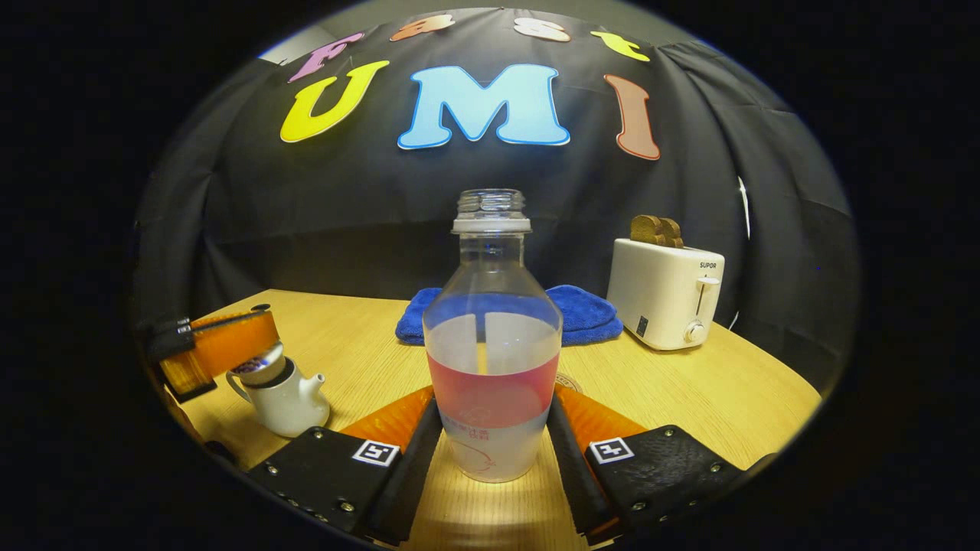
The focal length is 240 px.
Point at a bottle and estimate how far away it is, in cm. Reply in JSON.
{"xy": [491, 318], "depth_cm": 8.0}
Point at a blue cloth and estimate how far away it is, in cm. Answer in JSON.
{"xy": [590, 322], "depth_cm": 33.0}
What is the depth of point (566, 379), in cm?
24.4
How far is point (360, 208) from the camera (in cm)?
43.5
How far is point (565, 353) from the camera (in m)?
0.305
